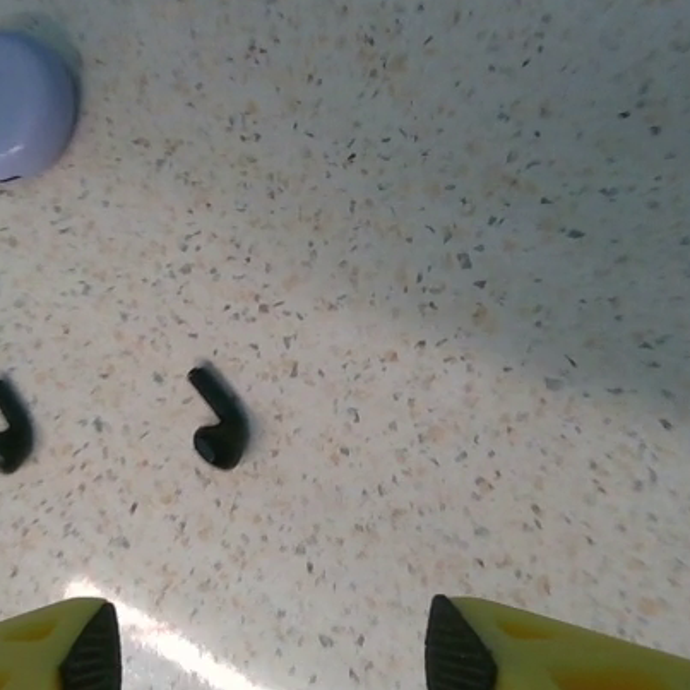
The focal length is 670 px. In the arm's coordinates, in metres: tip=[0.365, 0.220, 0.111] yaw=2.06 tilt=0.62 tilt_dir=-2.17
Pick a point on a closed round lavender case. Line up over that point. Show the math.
Closed round lavender case: pixel (7, 105)
Where the gripper would land: (385, 531)
Offset right in the image ~ -0.112 m
Offset up in the image ~ 0.134 m
Image right, in the arm's axes = (cos(yaw), sin(yaw)) = (cos(2.06), sin(2.06)) = (-0.470, 0.883)
Image up, in the arm's axes = (-sin(yaw), cos(yaw)) = (-0.883, -0.470)
Move = offset right * image right + offset up * image up = -0.112 * (-0.470, 0.883) + 0.134 * (-0.883, -0.470) = (-0.066, -0.162) m
Target = tip + move = (0.365, 0.220) + (-0.066, -0.162) = (0.299, 0.058) m
Distance to move = sqrt((-0.066)**2 + (-0.162)**2) = 0.175 m
Lined up before moving (within 0.02 m)? 0.175 >= 0.02, so no
